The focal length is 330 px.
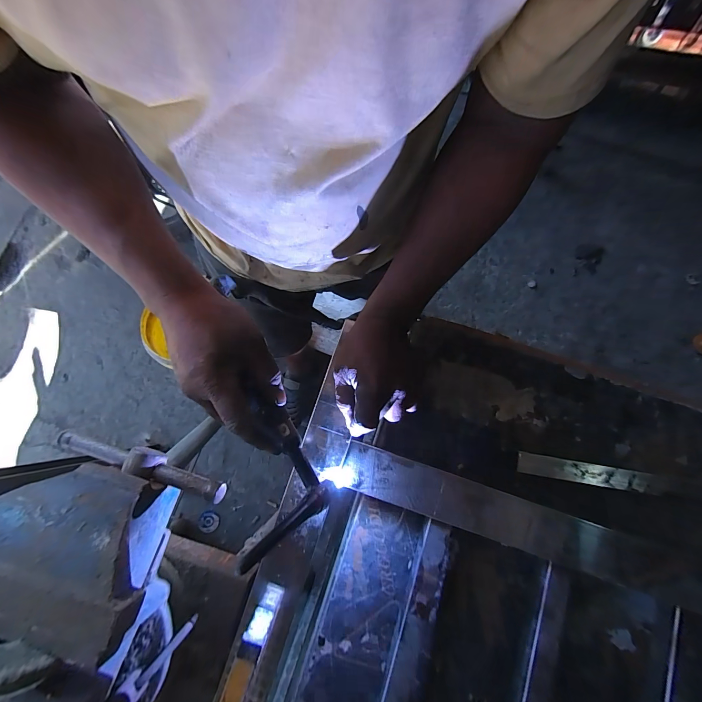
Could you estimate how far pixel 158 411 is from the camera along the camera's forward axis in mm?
1123

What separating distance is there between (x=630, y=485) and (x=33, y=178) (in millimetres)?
643

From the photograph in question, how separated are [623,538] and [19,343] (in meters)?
1.68

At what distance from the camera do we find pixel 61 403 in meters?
1.11

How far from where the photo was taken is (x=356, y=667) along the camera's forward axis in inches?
14.48

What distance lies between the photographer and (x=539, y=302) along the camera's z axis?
1.16 meters

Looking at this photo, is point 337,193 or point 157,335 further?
point 157,335

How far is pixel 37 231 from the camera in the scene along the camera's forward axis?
1.22 meters

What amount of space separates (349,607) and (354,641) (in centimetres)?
3.4

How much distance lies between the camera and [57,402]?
3.659ft

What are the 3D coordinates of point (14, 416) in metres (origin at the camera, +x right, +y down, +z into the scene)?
(-1.164, 0.227, 1.142)

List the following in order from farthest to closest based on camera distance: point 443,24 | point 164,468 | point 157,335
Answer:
point 157,335
point 164,468
point 443,24

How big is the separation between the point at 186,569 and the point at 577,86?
565 mm

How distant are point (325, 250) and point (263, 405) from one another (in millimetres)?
167

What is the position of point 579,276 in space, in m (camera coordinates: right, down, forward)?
(0.815, -0.265, 1.176)

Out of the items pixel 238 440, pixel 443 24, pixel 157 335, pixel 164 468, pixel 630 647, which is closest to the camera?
pixel 443 24

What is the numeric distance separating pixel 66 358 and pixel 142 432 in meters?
0.39

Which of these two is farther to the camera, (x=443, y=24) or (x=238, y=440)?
(x=238, y=440)

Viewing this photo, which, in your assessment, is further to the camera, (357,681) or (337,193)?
(357,681)

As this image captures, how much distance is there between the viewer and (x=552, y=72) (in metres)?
0.21

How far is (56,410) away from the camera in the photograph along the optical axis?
111.2 centimetres

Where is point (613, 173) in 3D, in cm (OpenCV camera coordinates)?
(109.9, -74.1, 138.1)

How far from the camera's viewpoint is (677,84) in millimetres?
1264
